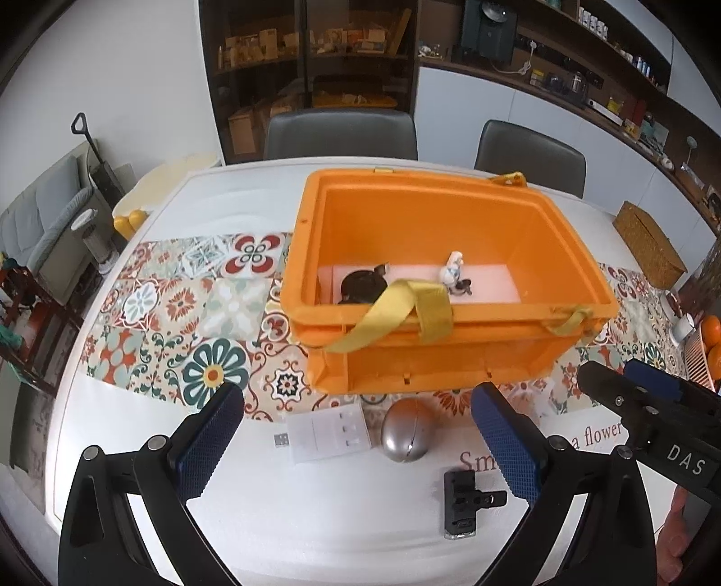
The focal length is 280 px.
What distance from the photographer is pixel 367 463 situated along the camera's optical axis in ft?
0.781

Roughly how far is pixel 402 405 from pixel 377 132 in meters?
0.610

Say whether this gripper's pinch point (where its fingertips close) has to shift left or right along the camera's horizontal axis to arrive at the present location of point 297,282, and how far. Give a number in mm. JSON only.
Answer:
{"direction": "left", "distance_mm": 39}

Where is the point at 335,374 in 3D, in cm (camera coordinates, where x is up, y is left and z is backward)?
(-6.7, 2.2, -26.8)

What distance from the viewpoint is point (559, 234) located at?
9.72 inches

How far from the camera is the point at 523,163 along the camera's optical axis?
0.588 meters

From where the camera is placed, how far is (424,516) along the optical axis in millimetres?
204

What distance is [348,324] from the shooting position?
0.531 feet

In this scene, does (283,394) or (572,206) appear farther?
(572,206)

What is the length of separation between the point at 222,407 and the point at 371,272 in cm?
26.4

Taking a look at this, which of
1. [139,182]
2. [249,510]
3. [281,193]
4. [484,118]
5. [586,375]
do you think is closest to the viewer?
[586,375]

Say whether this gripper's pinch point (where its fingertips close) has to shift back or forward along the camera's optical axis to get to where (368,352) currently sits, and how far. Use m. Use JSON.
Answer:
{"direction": "forward", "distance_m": 0.098}

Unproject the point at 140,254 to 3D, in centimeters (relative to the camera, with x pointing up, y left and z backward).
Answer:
(10.1, 42.2, -41.2)

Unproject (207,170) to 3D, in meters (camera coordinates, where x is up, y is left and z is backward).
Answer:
(0.369, 0.407, -0.605)

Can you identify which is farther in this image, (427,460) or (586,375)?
(427,460)

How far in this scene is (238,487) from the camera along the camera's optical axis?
0.215 m

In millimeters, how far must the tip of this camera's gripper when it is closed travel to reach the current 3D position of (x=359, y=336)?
40

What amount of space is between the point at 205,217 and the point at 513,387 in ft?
1.918

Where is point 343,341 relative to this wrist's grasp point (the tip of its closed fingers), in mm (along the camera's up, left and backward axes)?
(14, 8, -40)

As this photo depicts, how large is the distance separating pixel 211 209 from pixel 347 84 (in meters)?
1.172

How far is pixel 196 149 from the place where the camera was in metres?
1.270

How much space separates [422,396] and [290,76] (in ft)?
4.957

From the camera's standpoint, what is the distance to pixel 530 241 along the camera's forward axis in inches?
11.97

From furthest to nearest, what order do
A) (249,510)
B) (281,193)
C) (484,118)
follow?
(484,118)
(281,193)
(249,510)

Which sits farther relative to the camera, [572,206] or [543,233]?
[572,206]

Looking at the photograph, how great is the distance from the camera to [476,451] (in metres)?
0.242

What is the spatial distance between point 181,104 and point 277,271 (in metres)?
1.547
